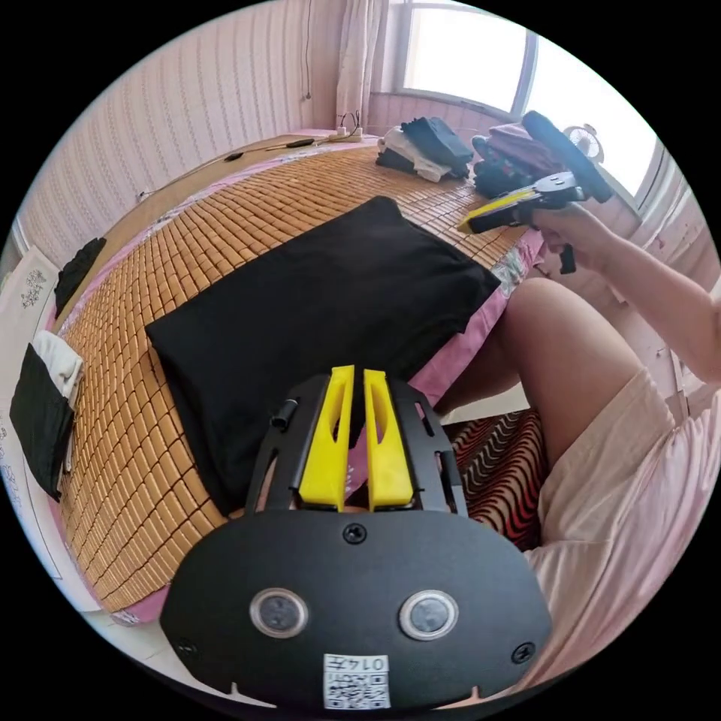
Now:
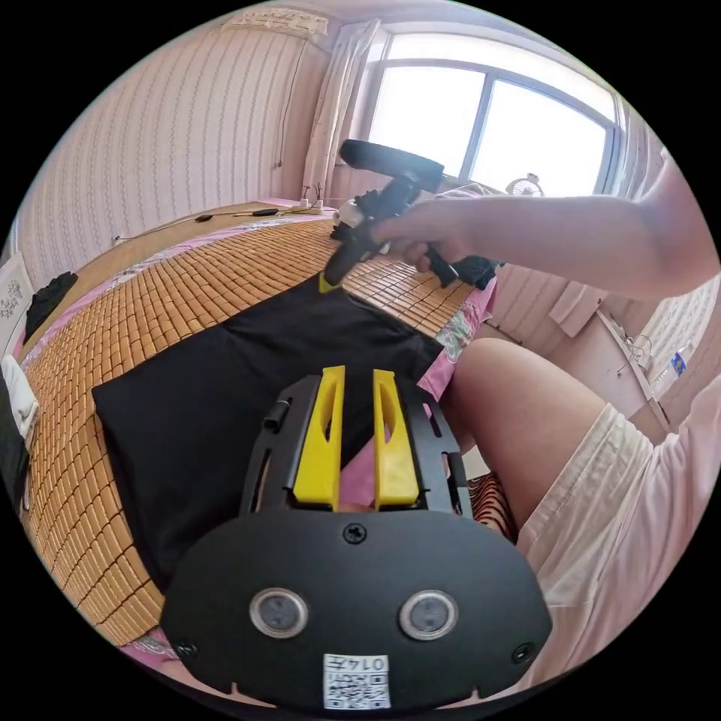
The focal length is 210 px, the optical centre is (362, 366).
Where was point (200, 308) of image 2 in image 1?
[249, 238]
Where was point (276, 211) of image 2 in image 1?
[312, 141]
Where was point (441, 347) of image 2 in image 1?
[497, 280]
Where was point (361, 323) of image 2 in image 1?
[423, 249]
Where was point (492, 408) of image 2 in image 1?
[540, 347]
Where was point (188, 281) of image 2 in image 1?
[231, 215]
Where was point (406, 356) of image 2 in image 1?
[469, 283]
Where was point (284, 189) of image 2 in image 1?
[316, 120]
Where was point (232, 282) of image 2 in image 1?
[279, 211]
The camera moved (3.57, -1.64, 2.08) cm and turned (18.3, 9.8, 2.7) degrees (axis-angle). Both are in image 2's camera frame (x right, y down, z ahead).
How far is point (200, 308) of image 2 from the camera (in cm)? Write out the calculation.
Match in image 1: (249, 238)
Lens distortion: too large to triangulate
Estimated depth ≈ 37.5 cm
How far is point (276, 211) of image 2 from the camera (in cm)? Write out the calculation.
Match in image 1: (312, 141)
Lens distortion: too large to triangulate
Estimated depth ≈ 105.4 cm
